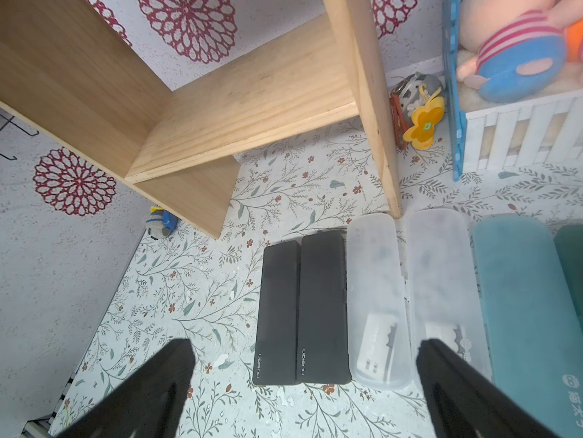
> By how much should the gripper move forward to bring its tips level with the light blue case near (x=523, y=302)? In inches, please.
5.5 inches.
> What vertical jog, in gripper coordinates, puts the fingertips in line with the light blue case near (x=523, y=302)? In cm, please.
11.4 centimeters down.
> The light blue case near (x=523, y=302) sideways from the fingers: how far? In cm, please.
23.9 centimeters right.
